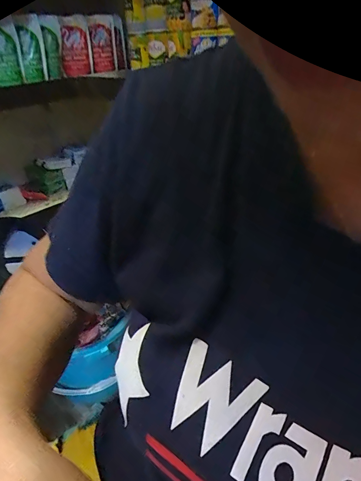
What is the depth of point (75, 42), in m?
0.783
